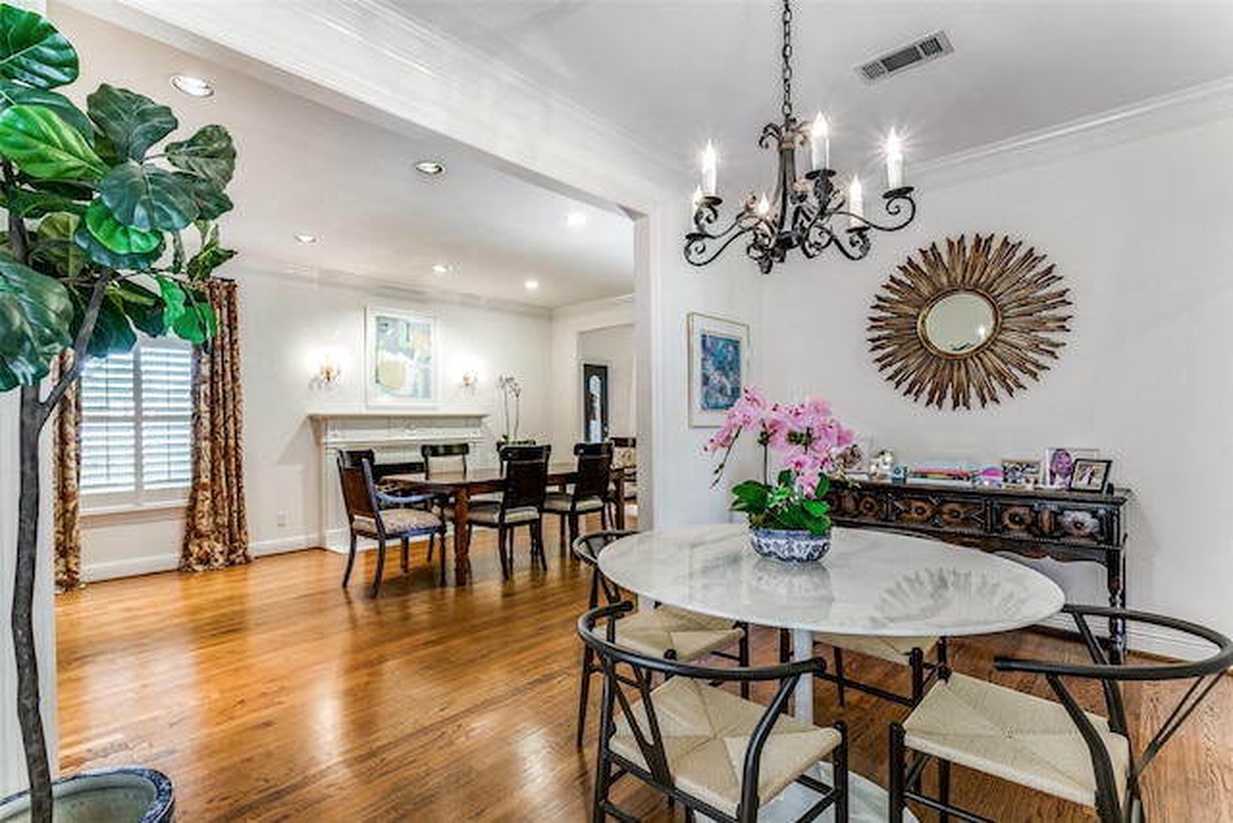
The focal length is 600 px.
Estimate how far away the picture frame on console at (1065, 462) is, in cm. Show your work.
Endpoints: (1044, 456), (1098, 456)
Physical size ≈ 28.3 cm
Size in pixels = 1098 − 1044 = 54 px
Depth = focal length × physical size ÷ size in pixels = 600 × 28.3 ÷ 54 = 314.4 cm
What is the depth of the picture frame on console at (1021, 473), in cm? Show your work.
Endpoints: (1002, 473), (1041, 473)
Physical size ≈ 21.1 cm
Size in pixels = 1041 − 1002 = 39 px
Depth = focal length × physical size ÷ size in pixels = 600 × 21.1 ÷ 39 = 324.6 cm
